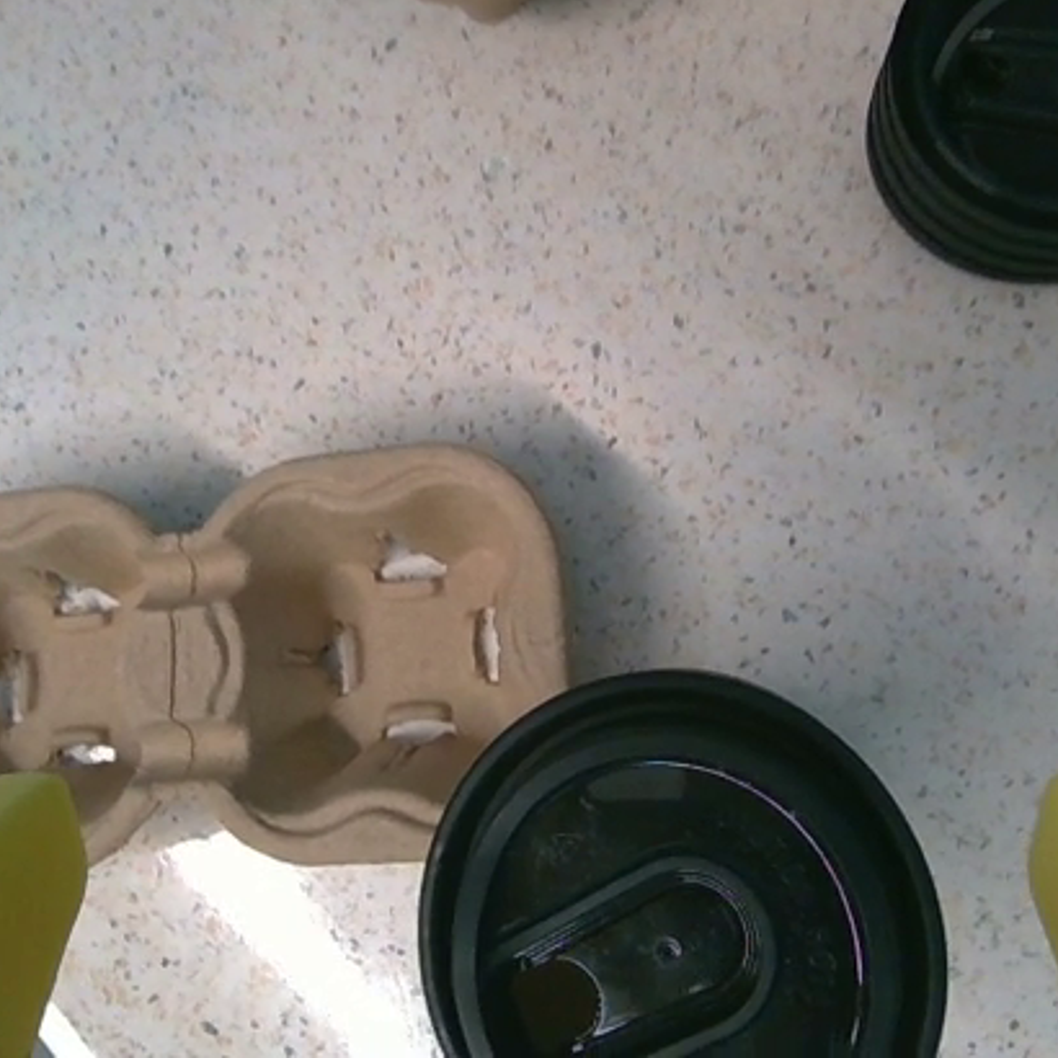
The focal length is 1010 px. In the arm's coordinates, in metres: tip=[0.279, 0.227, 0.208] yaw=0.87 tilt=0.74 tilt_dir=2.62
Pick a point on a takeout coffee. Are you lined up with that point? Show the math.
Takeout coffee: pixel (685, 881)
Spot straight below the gripper: (629, 777)
Gap right in the image ≈ 0.009 m
Gap up in the image ≈ -0.016 m
Image right, in the arm's axes = (cos(yaw), sin(yaw)) = (cos(0.87), sin(0.87)) = (0.645, 0.764)
Image up, in the arm's axes = (-sin(yaw), cos(yaw)) = (-0.764, 0.645)
Move = gap right × image right + gap up × image up = 0.009 × (0.645, 0.764) + (-0.016) × (-0.764, 0.645) = (0.018, -0.003) m
Goal = tip + move = (0.279, 0.227) + (0.018, -0.003) = (0.297, 0.224) m
Length of the move = √(0.018² + (-0.003)²) = 0.018 m
Lined up (within 0.02 m)? 0.018 < 0.02, so yes
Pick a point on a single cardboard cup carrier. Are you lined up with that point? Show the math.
Single cardboard cup carrier: pixel (199, 646)
Spot straight below the gripper: (629, 777)
Gap right in the image ≈ -0.120 m
Gap up in the image ≈ 0.029 m
Image right, in the arm's axes = (cos(yaw), sin(yaw)) = (cos(0.87), sin(0.87)) = (0.645, 0.764)
Image up, in the arm's axes = (-sin(yaw), cos(yaw)) = (-0.764, 0.645)
Move = gap right × image right + gap up × image up = -0.120 × (0.645, 0.764) + 0.029 × (-0.764, 0.645) = (-0.100, -0.073) m
Goal = tip + move = (0.279, 0.227) + (-0.100, -0.073) = (0.179, 0.154) m
Length of the move = √((-0.100)² + (-0.073)²) = 0.124 m
Lined up (within 0.02 m)? 0.124 ≥ 0.02, so no
